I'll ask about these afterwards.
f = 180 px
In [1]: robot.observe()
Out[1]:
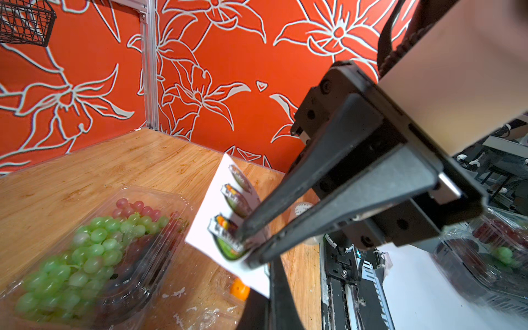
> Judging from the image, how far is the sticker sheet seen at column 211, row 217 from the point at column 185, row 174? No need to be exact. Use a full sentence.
In the real scene, the sticker sheet seen at column 211, row 217 and the point at column 185, row 174 are separated by 53 cm, point to point.
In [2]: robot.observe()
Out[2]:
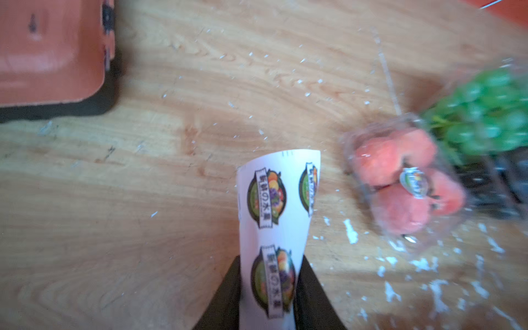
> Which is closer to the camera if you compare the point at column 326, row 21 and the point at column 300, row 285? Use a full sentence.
The point at column 326, row 21 and the point at column 300, row 285 differ in depth, and the closer of them is the point at column 300, row 285.
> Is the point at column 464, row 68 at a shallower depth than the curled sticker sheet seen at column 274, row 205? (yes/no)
No.
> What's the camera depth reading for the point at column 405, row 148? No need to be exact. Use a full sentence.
In this image, the depth of the point at column 405, row 148 is roughly 17 cm.
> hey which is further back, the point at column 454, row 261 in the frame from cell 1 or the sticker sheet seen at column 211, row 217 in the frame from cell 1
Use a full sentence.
Of the point at column 454, row 261 in the frame from cell 1 and the sticker sheet seen at column 211, row 217 in the frame from cell 1, the more remote from the camera is the point at column 454, row 261 in the frame from cell 1.
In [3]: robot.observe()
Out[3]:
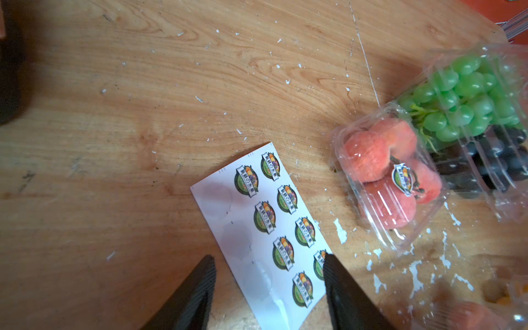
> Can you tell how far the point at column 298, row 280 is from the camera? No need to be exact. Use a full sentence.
The point at column 298, row 280 lies at roughly 14 cm from the camera.
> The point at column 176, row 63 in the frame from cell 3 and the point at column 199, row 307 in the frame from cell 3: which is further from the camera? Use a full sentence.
Of the point at column 176, row 63 in the frame from cell 3 and the point at column 199, row 307 in the frame from cell 3, the one farther from the camera is the point at column 176, row 63 in the frame from cell 3.
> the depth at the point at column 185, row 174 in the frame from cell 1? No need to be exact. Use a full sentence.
Looking through the camera, the point at column 185, row 174 in the frame from cell 1 is about 55 cm away.
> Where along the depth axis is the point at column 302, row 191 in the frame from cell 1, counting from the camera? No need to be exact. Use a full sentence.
In camera coordinates, the point at column 302, row 191 in the frame from cell 1 has a depth of 8 cm.
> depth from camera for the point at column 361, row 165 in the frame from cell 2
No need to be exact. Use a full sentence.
The camera is separated from the point at column 361, row 165 in the frame from cell 2 by 16 cm.
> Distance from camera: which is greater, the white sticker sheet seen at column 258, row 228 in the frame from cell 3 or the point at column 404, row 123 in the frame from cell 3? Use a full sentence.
Given the white sticker sheet seen at column 258, row 228 in the frame from cell 3 and the point at column 404, row 123 in the frame from cell 3, the farther one from the lens is the point at column 404, row 123 in the frame from cell 3.
